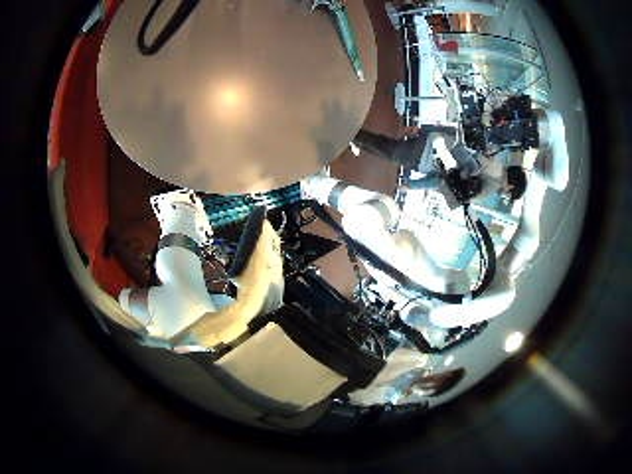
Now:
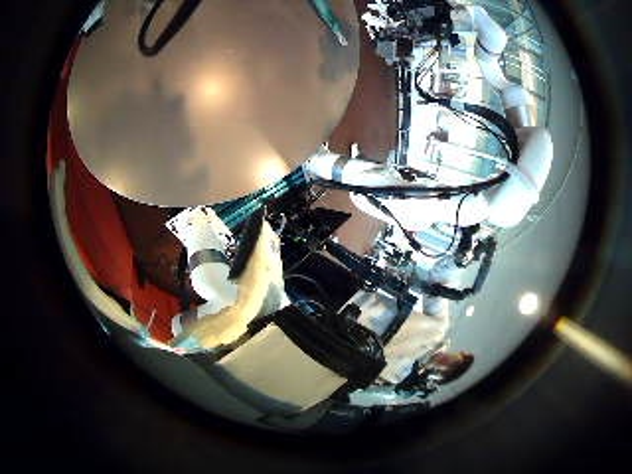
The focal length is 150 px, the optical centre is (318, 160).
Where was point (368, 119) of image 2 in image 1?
[371, 161]
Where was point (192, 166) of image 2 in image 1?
[197, 147]
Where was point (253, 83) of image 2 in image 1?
[275, 92]
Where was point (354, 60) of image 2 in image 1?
[367, 96]
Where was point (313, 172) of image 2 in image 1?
[309, 193]
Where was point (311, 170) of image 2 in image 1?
[308, 190]
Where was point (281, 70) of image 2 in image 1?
[302, 87]
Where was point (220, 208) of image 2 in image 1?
[208, 202]
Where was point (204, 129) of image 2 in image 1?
[220, 117]
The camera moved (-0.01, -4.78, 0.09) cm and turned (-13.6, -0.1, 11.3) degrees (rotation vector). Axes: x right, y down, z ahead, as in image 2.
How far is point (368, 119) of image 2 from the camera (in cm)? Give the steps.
Match in image 1: (371, 161)
Lens distortion: small
With the camera's turn undone = (371, 161) rotated by (13.6, 0.1, -11.3) degrees = (369, 114)
Shift in y = 114 - 119 = -5 px, too small to triangulate
Depth by eye ≈ 208.0 cm
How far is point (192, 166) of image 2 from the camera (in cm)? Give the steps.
Match in image 1: (197, 147)
Lens distortion: too large to triangulate
Depth by eye ≈ 24.2 cm
